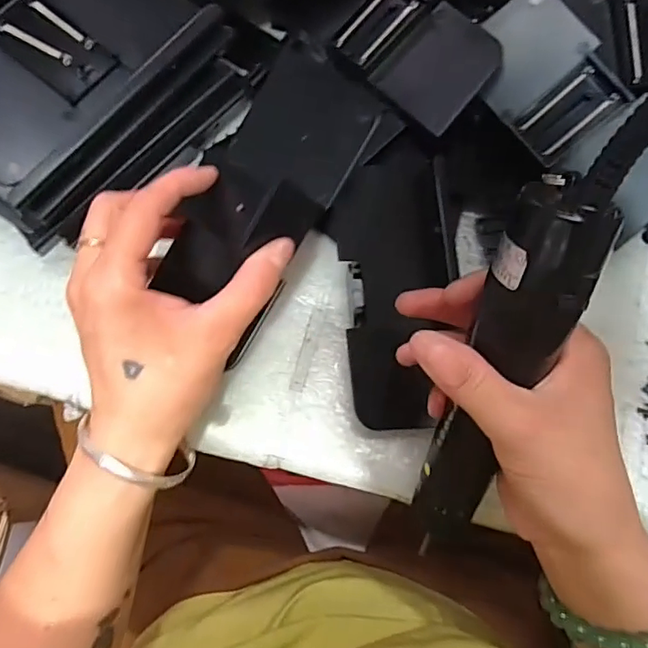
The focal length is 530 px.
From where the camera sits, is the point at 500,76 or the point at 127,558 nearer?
the point at 127,558

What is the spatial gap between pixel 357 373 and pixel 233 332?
0.302 feet

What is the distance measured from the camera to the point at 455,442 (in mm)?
260

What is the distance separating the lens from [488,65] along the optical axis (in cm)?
32.2

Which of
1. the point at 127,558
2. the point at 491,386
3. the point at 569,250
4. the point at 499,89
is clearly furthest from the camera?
the point at 499,89

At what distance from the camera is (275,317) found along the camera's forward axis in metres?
0.342

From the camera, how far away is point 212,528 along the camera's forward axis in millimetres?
455

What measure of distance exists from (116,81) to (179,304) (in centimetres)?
15.9

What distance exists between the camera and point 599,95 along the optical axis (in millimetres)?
307

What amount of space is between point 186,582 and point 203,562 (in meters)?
0.019

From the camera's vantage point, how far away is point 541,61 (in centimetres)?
32.3

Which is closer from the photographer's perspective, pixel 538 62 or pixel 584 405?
pixel 584 405

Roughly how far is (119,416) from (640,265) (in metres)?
0.337

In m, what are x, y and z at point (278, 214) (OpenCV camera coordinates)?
(-0.021, -0.051, 0.243)

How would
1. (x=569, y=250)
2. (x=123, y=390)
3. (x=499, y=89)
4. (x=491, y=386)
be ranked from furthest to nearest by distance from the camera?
(x=499, y=89) > (x=123, y=390) > (x=491, y=386) > (x=569, y=250)

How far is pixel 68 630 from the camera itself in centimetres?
25.2

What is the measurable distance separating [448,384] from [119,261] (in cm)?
14.8

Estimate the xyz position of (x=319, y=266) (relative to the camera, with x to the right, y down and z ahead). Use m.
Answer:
(-0.003, -0.039, 0.352)

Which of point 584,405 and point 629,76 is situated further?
point 629,76

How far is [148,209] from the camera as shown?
9.11 inches

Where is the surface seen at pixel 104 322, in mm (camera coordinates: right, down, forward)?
(-93, -1, 225)

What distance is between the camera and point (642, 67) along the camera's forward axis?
319 millimetres

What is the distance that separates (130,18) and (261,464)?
28.5 cm
